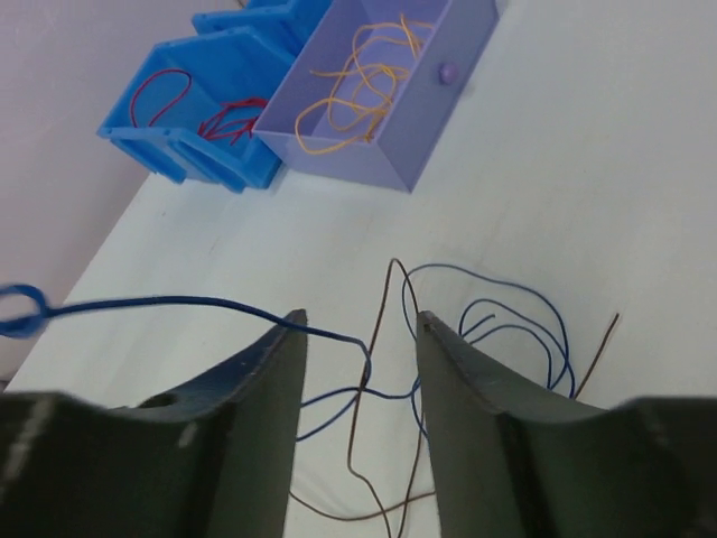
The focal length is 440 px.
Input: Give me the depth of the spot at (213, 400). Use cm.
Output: 7.6 centimeters from the camera.
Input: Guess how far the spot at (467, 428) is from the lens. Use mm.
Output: I'd estimate 79 millimeters.
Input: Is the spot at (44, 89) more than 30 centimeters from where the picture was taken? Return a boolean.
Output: True
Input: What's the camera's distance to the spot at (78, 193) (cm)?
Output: It's 64.1 centimeters away.
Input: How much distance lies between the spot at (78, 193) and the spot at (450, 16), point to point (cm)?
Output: 57.1 centimeters
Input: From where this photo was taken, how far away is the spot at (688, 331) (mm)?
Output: Roughly 260 millimeters.
